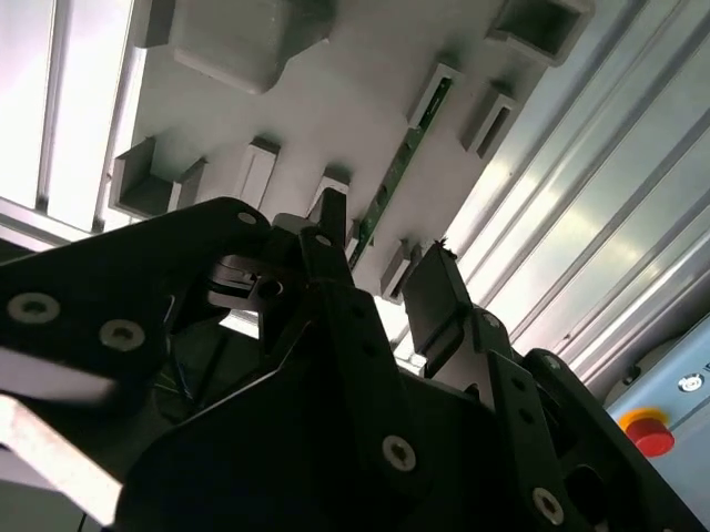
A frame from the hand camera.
Work out how far point (558,297) is from the camera's viewpoint. Spell it out.

thirty-three centimetres

Report the depth difference of point (577,309) with respect to point (100,367). Spell it out.

twenty-seven centimetres

Is point (37,258) more in the foreground than point (395,319)? Reply YES or NO.

YES

Give the depth of point (322,50) relative to the camera. Spell it out.

twenty-four centimetres

In this picture, how far from the camera is point (168,32)? Spell it out.

twenty-three centimetres

In the actual world, point (558,297) is how far from point (577,309)? Spell it out.

two centimetres

